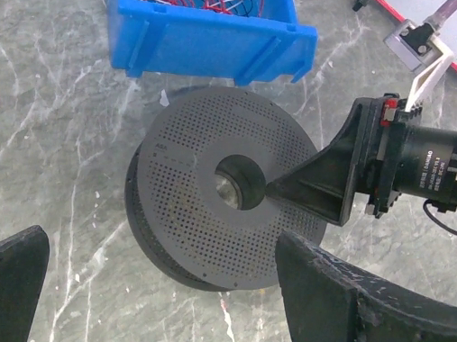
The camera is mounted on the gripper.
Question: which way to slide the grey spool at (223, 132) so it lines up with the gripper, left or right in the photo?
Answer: Left

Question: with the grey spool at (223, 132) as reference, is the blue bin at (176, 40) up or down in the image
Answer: Up

